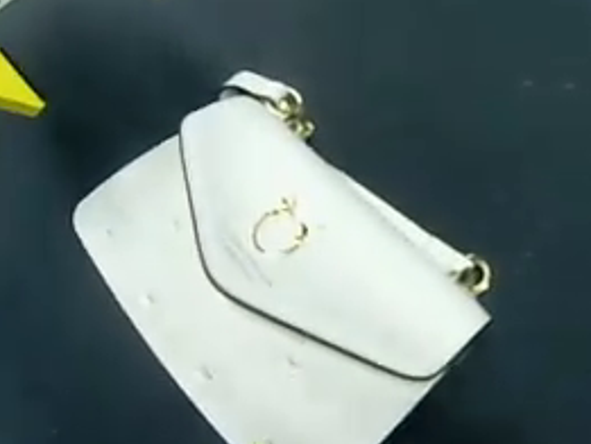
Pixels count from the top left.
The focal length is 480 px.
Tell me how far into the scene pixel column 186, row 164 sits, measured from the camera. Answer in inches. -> about 9.9 in
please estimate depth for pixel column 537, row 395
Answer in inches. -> about 8.9 in
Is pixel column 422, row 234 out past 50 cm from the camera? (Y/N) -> N
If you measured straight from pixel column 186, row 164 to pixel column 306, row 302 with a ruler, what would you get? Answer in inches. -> about 4.0 in
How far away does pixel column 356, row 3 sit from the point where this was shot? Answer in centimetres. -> about 39.0 cm
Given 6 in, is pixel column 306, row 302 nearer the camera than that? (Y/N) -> N
